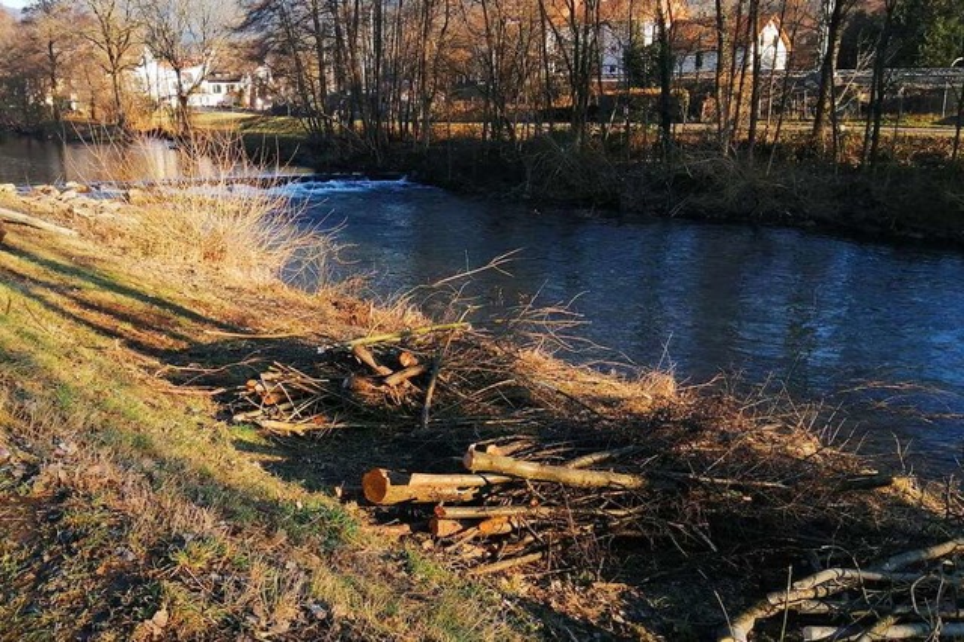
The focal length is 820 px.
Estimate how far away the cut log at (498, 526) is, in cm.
584.2
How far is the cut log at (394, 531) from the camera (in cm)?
571.5
